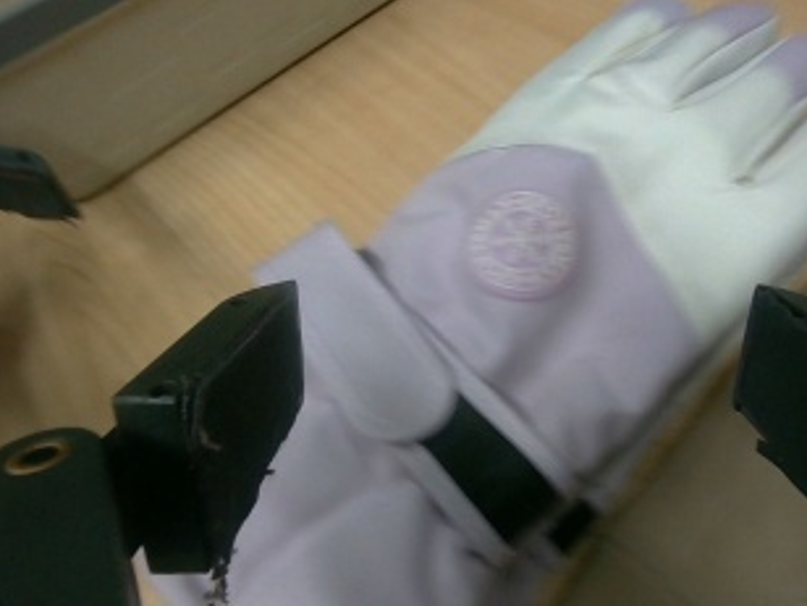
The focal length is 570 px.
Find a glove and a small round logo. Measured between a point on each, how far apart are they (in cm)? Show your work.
Glove: at (506, 334), depth ≈ 14.0 cm
Small round logo: at (522, 232), depth ≈ 14.8 cm
Offset across the image ≈ 2.6 cm
Depth offset = 14.8 - 14.0 = 0.8 cm
Straight-line distance = sqrt(offset across the image^2 + depth offset^2) = sqrt(2.6^2 + 0.8^2) = 2.7 cm
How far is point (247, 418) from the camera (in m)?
0.076
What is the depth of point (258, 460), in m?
0.079
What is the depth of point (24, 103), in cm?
23.8
